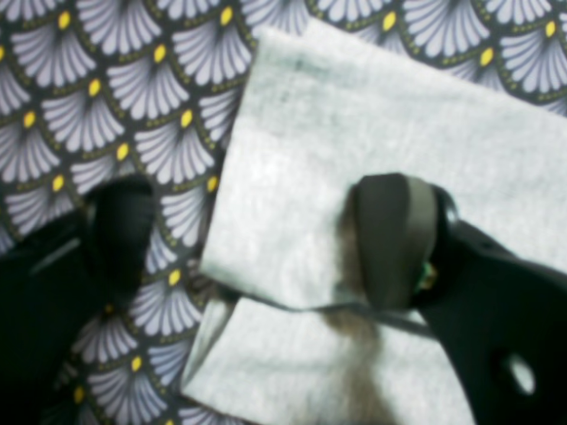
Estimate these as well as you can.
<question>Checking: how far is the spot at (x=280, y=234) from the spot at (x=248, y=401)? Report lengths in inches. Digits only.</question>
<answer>2.8</answer>
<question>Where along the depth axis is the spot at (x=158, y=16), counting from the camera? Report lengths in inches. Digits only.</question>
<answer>4.7</answer>
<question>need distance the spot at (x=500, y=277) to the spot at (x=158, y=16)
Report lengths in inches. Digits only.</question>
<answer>5.3</answer>
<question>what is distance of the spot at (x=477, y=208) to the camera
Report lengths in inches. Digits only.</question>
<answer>5.2</answer>
